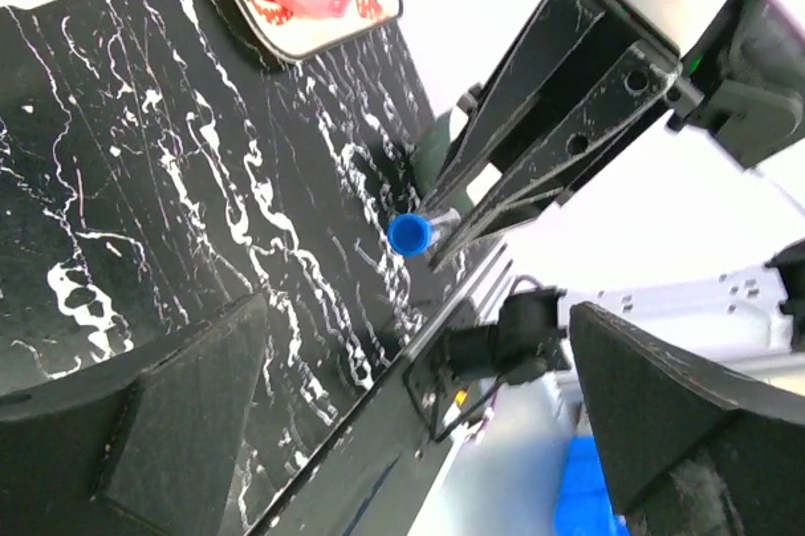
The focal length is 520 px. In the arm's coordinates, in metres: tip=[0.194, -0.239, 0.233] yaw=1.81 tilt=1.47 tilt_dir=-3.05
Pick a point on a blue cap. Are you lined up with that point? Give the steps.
Blue cap: pixel (411, 232)
Spot straight below the gripper: (47, 404)
Gap right in the image ≈ -0.001 m
Gap up in the image ≈ 0.027 m
Image right, in the arm's axes = (cos(yaw), sin(yaw)) = (cos(1.81), sin(1.81)) = (-0.237, 0.972)
Image up, in the arm's axes = (-sin(yaw), cos(yaw)) = (-0.972, -0.237)
Move = gap right × image right + gap up × image up = -0.001 × (-0.237, 0.972) + 0.027 × (-0.972, -0.237) = (-0.026, -0.007) m
Goal = tip + move = (0.194, -0.239) + (-0.026, -0.007) = (0.168, -0.246) m
Distance to move = √((-0.026)² + (-0.007)²) = 0.027 m
Lined up (within 0.02 m)? 0.027 ≥ 0.02, so no
